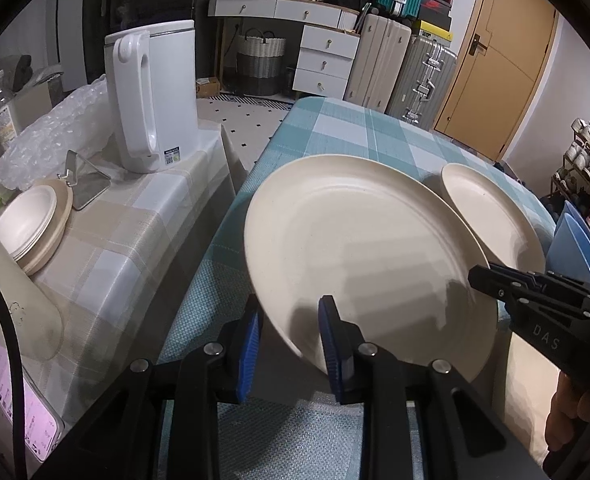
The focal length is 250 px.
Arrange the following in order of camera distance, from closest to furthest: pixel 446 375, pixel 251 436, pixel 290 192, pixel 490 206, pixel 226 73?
pixel 446 375 → pixel 251 436 → pixel 290 192 → pixel 490 206 → pixel 226 73

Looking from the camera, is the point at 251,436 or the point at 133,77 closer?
the point at 251,436

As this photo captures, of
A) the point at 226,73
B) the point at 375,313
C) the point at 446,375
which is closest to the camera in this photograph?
the point at 446,375

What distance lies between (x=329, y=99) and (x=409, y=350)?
1.767ft

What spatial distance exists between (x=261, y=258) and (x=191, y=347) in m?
0.080

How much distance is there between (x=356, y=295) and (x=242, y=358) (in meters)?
0.112

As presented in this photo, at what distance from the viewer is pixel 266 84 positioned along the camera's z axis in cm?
179.4

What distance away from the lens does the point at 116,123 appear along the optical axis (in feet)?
0.917

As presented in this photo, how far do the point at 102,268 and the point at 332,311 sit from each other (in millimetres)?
336

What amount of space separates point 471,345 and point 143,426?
18.7cm

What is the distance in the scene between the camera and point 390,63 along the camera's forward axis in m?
1.450

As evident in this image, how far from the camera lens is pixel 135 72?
0.694 feet

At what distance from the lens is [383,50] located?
1.386 meters

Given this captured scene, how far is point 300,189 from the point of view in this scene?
0.206 meters

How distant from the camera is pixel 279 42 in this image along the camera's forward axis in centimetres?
152.4

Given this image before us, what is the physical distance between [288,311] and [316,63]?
80.80 inches

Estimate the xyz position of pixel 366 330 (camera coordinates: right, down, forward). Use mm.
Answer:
(48, 60, 153)

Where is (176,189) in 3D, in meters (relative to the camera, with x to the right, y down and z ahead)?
(-0.211, -0.090, 0.400)

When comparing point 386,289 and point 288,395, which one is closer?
point 288,395

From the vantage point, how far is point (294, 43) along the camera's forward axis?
5.096 ft

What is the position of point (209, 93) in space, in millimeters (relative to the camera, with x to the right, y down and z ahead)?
(-704, -1214, 1706)

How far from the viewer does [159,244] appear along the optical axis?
377 millimetres
